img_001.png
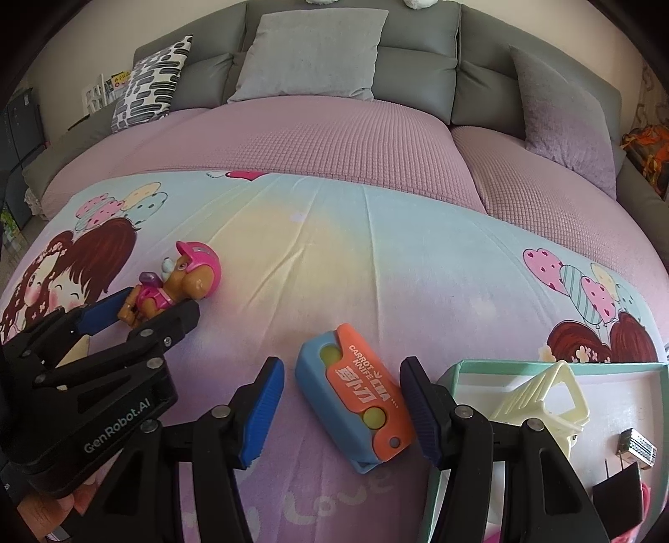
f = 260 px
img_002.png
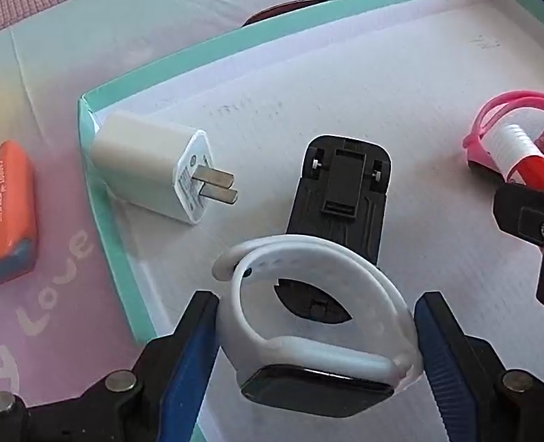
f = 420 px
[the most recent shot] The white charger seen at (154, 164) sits 14.9 cm from the camera.
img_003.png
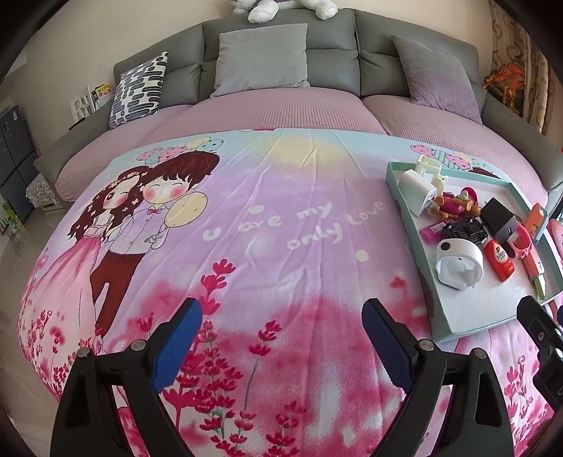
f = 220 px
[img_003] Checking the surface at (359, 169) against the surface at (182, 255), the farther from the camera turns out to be the surface at (359, 169).
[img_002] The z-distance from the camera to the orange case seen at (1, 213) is 17.2 cm.
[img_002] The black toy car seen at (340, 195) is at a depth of 15.4 cm.
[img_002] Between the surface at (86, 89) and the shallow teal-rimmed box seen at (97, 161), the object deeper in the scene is the surface at (86, 89).
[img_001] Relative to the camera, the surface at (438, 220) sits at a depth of 21.4 cm.
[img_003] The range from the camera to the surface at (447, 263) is 17.2 cm.
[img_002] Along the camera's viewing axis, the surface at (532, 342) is 14.9 cm out.
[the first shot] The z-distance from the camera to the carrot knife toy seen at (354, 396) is 11.0 cm.
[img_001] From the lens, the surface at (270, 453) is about 10.9 cm away.
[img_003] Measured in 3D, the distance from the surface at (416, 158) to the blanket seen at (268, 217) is 29.2 cm.
